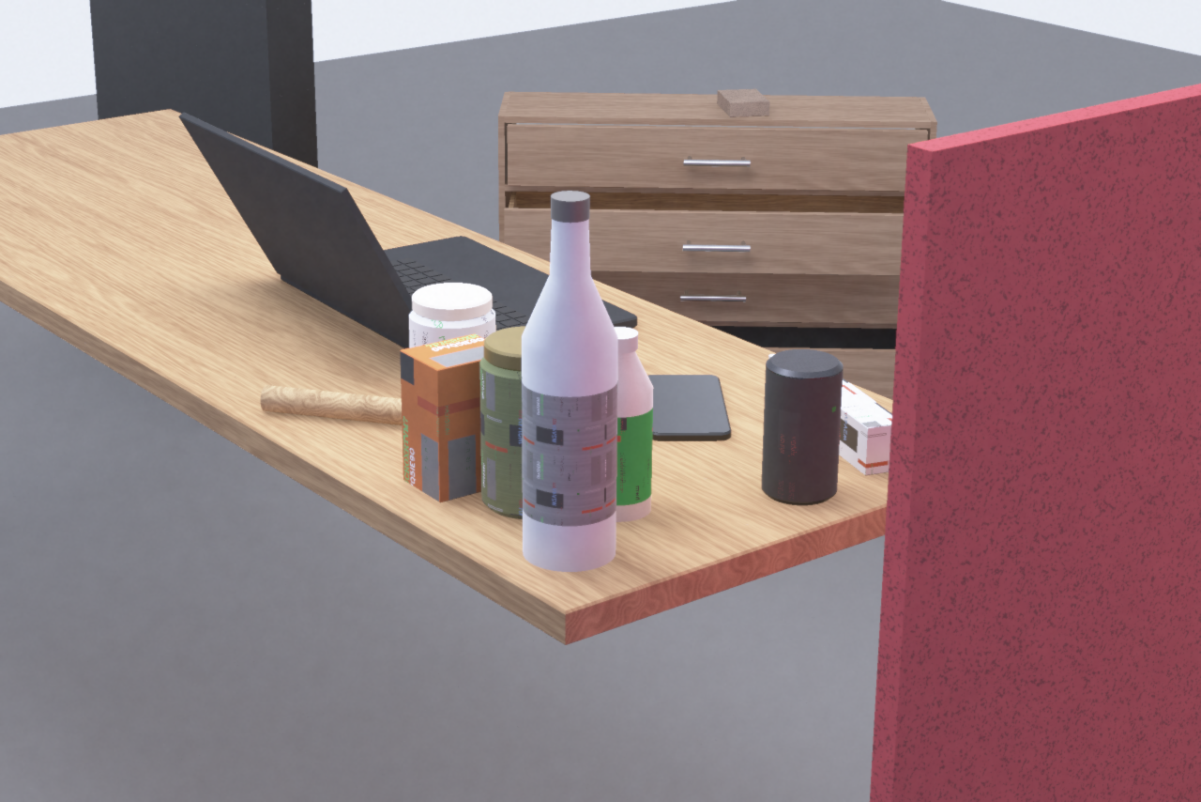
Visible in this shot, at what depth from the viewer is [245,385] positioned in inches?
86.33

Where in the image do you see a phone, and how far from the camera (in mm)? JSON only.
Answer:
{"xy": [689, 408], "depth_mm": 2119}

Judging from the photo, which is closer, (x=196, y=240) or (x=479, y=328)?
(x=479, y=328)

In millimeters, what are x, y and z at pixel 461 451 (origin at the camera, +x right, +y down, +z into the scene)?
(-119, 43, 1924)

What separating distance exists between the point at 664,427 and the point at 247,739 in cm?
114.2

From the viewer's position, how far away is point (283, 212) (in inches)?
91.00

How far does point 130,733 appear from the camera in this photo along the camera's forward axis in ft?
9.850

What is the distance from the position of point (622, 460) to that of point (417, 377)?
193mm

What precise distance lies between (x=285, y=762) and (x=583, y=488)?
1.291m

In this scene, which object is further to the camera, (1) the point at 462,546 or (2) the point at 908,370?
(1) the point at 462,546

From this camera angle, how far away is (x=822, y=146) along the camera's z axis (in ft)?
12.262

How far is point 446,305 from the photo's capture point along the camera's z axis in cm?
212.9

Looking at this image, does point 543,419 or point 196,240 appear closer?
point 543,419

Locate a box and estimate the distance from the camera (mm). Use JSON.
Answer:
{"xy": [442, 417], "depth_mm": 1901}

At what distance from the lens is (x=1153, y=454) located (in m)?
1.523

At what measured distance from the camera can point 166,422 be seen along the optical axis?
13.339 feet

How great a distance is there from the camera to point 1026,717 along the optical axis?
1519mm

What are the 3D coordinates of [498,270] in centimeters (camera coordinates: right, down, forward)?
(-11.4, -14.5, 250.5)

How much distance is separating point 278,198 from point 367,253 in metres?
0.170
